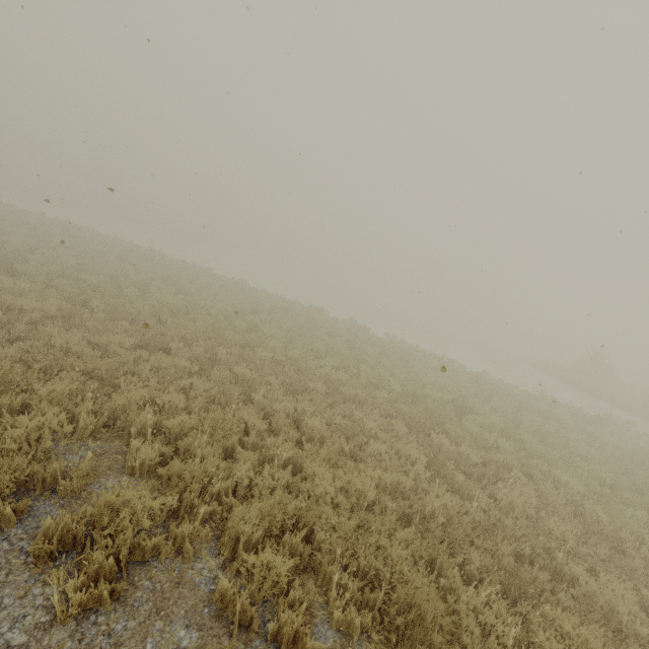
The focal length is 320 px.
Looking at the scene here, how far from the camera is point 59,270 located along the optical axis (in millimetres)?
12344

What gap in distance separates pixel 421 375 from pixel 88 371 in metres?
10.8

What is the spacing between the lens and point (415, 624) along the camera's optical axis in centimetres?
340

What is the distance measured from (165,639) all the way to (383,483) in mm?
3654

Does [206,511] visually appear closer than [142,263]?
Yes

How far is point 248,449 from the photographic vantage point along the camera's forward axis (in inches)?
231

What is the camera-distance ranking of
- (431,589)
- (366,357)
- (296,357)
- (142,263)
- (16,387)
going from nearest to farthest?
(431,589)
(16,387)
(296,357)
(366,357)
(142,263)

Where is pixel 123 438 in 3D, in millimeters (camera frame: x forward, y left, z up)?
(5422, 3363, -1906)

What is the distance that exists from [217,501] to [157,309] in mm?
8003

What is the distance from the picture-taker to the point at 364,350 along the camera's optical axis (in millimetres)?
13711

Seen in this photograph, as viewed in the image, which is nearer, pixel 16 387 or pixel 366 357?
pixel 16 387

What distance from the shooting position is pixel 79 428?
500 centimetres

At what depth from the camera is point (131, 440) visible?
16.8ft

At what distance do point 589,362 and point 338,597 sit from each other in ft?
105

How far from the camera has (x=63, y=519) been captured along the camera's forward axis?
3.30 metres

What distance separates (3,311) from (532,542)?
11.6 metres

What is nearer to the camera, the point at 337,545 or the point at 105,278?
the point at 337,545

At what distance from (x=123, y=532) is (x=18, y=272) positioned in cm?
1281

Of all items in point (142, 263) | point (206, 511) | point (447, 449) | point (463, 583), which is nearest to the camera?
point (206, 511)
